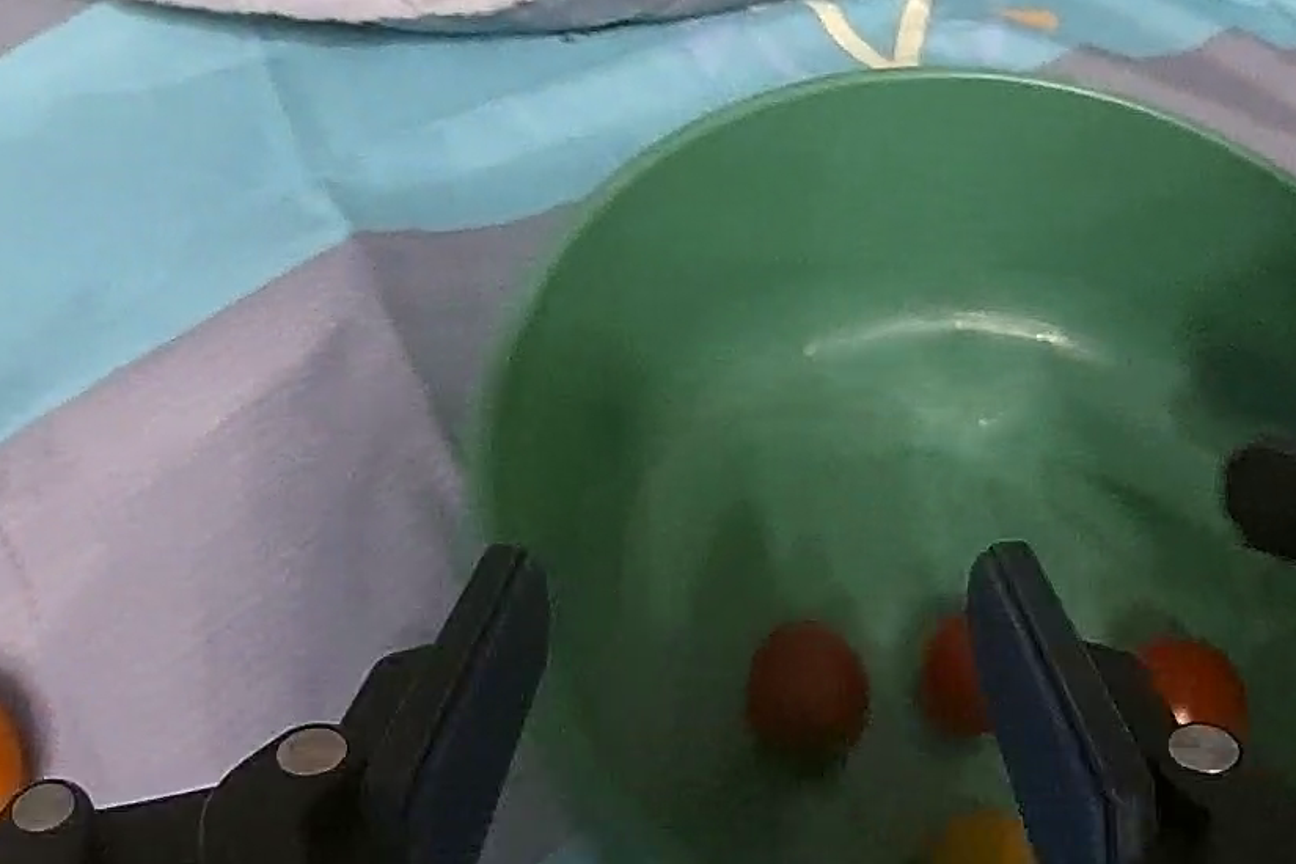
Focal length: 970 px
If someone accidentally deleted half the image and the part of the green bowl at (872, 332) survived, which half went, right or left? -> left
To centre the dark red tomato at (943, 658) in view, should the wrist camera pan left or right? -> right
